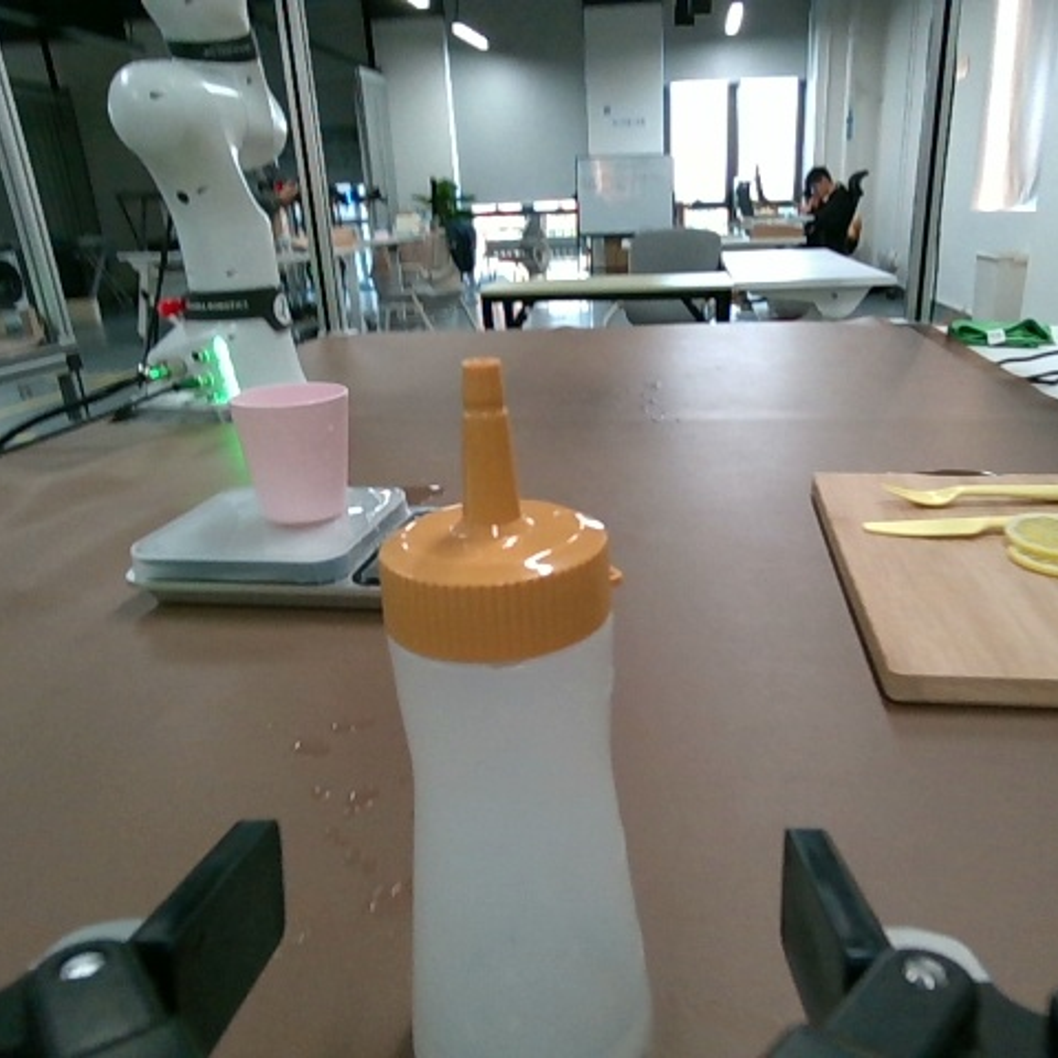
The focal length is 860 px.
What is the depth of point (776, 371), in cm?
122.8
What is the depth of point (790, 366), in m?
1.243
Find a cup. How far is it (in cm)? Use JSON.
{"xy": [294, 424], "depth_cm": 53.2}
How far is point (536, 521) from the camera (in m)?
0.197
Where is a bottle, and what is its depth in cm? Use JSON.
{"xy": [494, 585], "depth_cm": 17.6}
